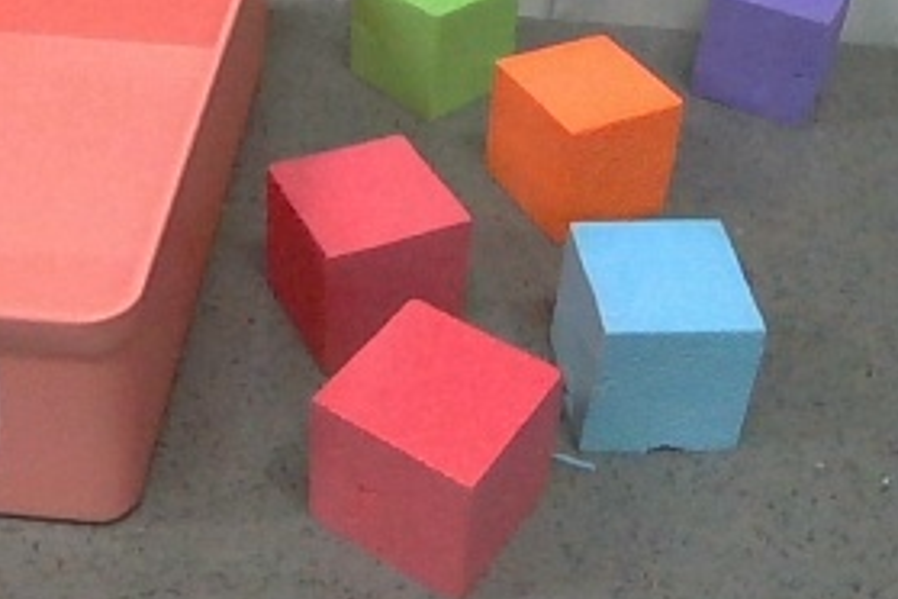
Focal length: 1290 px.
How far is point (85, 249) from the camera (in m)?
0.54
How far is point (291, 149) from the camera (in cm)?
61.4
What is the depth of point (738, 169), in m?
0.62
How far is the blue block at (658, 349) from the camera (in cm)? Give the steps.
Actual size ≈ 8.2 cm
Endpoints: (658, 220), (658, 449)
Apparent size = 449 − 220 = 229 px
Distance from the camera = focal length × actual size / apparent size = 1290 × 8.2 / 229 = 46.2 cm
